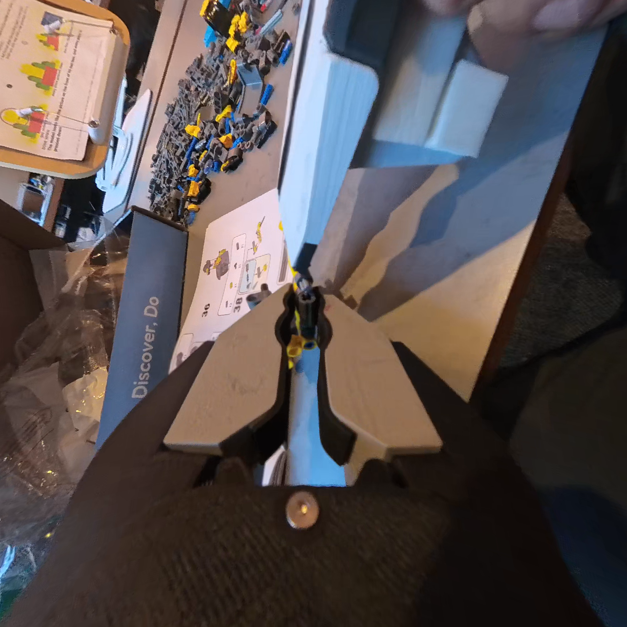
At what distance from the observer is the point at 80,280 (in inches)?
9.33

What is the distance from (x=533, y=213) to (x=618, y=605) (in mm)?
214

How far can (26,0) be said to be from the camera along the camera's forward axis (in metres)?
0.424

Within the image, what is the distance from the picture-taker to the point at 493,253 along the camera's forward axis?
4.58 inches

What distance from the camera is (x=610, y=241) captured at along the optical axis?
0.627ft

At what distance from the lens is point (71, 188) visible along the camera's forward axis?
4.755 feet

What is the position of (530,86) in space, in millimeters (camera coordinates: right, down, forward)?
(89, -93, 119)

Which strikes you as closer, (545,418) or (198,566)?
(198,566)

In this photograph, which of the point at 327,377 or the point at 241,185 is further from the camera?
the point at 241,185

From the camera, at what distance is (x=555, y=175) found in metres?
0.109

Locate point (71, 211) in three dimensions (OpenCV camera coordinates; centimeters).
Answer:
(-133.9, -56.2, 151.3)

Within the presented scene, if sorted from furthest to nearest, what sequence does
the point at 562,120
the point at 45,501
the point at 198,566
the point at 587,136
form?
the point at 45,501 > the point at 587,136 > the point at 562,120 > the point at 198,566

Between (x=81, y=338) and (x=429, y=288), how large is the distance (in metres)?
0.300

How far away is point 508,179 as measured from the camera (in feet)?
0.386

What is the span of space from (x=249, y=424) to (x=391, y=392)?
3.9 centimetres

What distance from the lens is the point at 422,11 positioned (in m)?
0.072

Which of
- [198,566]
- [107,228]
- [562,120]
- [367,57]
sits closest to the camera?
[198,566]

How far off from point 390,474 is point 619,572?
203 millimetres

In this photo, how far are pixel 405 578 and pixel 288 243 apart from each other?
9.7 centimetres

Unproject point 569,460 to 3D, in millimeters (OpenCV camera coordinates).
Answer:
(155, 90, 175)

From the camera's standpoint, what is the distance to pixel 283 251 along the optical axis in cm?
19.7

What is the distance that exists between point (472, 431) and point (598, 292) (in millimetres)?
770
